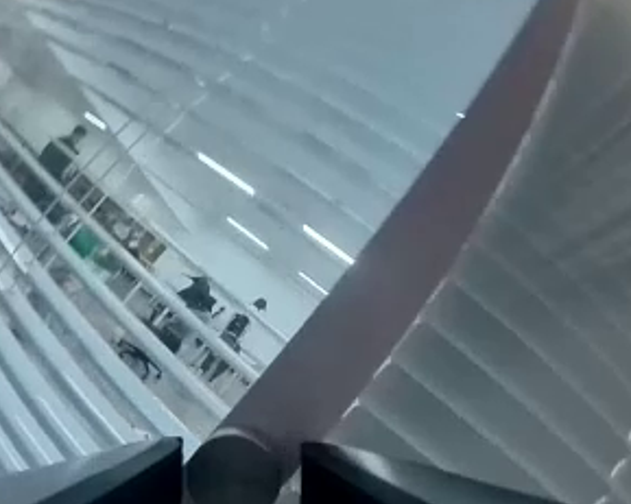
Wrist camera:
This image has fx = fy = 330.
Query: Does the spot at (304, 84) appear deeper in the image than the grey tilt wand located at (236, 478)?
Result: yes
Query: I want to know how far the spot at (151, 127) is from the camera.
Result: The camera is 18.3 cm from the spot at (151, 127).
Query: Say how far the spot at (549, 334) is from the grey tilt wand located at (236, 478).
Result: 15.5 cm or so.
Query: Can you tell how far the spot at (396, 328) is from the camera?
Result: 11.6 cm.
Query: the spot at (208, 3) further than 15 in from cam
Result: no
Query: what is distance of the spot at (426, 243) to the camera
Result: 12.2 cm from the camera.
